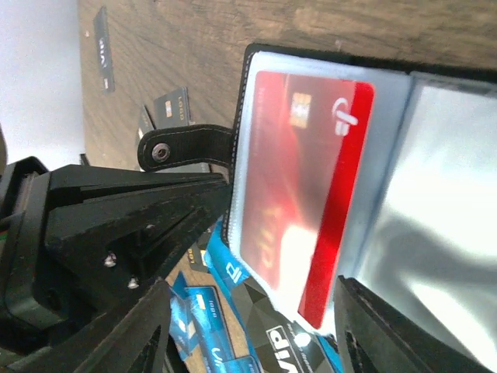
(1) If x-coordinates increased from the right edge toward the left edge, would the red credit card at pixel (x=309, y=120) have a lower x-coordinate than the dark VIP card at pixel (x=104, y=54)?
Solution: Yes
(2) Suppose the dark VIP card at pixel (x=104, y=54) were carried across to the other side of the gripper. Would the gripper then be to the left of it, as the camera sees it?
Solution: Yes
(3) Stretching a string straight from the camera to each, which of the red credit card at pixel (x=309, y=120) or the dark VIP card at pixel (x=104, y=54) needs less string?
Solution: The red credit card
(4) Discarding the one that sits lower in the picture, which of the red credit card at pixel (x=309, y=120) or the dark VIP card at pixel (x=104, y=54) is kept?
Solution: The dark VIP card
